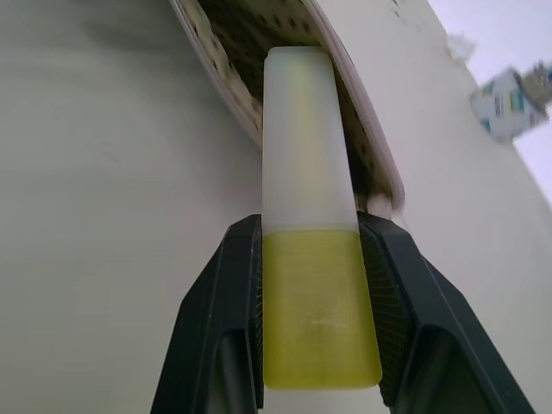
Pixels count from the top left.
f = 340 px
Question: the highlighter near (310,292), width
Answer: 24 millimeters

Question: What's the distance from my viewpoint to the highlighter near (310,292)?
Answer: 74 millimeters

